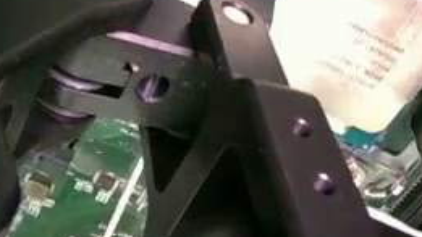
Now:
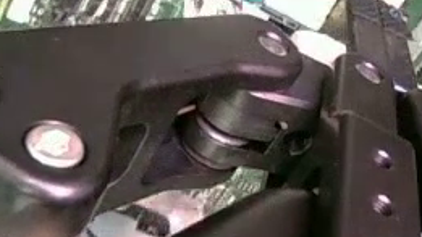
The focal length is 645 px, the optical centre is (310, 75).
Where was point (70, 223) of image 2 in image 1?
on the gripper
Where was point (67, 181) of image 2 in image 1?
on the gripper
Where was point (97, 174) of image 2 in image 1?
on the gripper
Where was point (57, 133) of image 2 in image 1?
on the gripper
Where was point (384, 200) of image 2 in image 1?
on the gripper
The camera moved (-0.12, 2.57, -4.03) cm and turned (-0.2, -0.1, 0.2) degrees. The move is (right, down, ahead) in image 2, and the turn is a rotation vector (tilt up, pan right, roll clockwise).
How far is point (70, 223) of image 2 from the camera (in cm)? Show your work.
In image 1: it moves with the camera, so can't triangulate
Estimated depth ≈ 7.0 cm
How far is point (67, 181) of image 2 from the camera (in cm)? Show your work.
In image 1: it moves with the camera, so can't triangulate
Estimated depth ≈ 6.7 cm
